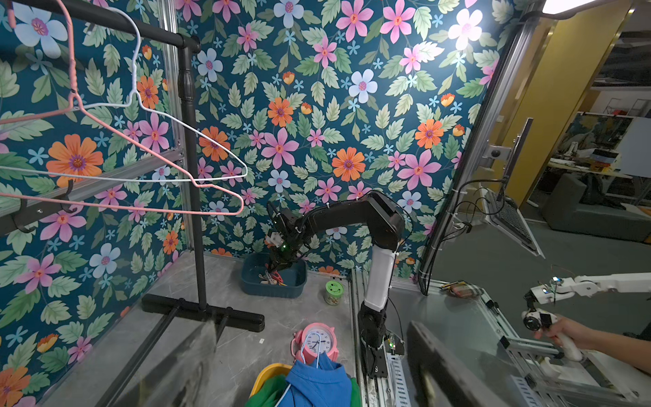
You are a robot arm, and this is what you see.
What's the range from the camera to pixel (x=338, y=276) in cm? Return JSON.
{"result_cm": 102.6}
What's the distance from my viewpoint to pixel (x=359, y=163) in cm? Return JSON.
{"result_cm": 85.5}
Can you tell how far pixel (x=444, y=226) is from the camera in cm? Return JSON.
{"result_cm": 88.5}
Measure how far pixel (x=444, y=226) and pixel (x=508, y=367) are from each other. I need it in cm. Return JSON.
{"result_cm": 45.7}
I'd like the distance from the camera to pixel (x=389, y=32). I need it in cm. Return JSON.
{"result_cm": 68.6}
